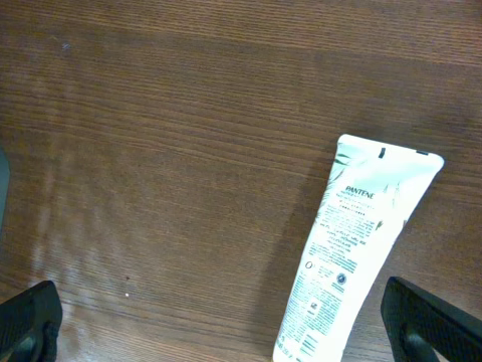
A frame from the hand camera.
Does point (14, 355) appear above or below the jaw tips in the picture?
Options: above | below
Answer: below
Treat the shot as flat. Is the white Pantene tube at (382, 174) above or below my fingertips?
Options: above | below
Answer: above
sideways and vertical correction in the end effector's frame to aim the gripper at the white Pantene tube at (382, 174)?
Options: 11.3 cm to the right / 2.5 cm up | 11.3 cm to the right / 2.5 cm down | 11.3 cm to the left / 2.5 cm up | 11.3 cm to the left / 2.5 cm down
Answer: 11.3 cm to the right / 2.5 cm down
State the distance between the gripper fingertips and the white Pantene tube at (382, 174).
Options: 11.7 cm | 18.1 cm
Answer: 18.1 cm
